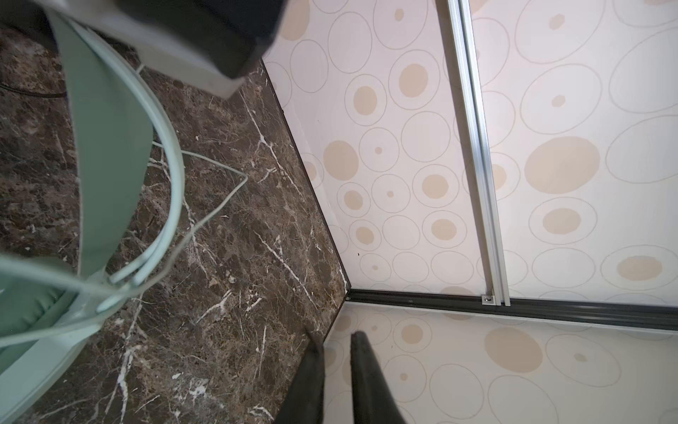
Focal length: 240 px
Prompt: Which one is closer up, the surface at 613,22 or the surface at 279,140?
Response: the surface at 613,22

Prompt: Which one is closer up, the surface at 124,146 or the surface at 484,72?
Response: the surface at 124,146

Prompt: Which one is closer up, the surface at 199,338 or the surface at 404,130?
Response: the surface at 199,338

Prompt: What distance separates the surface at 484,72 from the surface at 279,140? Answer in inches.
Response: about 17.5 inches

